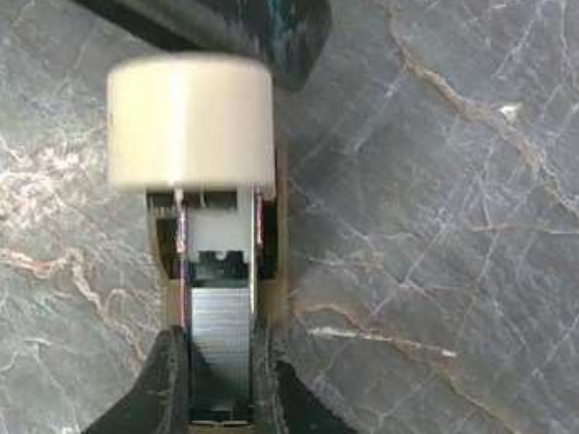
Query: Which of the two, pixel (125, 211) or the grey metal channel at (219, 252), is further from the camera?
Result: pixel (125, 211)
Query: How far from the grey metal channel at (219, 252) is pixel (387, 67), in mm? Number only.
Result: 60
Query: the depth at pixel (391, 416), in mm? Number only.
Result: 163
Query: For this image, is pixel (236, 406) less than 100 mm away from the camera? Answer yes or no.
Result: No.
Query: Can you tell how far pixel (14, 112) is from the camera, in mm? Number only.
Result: 161
